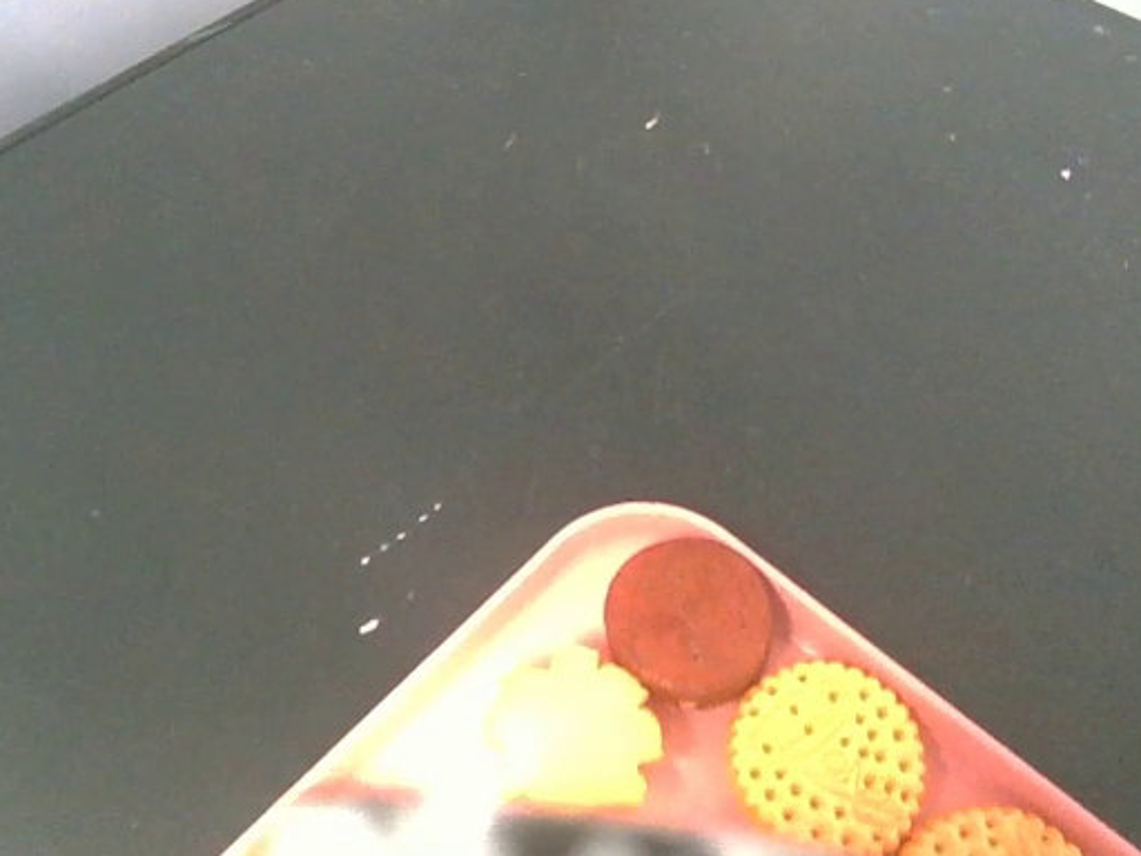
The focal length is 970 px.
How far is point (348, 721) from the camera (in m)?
0.26
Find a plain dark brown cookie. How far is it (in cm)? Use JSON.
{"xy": [687, 596], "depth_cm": 25.3}
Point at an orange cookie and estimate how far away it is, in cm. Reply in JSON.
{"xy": [825, 734], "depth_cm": 23.6}
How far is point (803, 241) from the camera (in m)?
0.35
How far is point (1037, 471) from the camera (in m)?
0.29
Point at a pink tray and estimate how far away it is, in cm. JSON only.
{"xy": [411, 747], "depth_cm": 24.9}
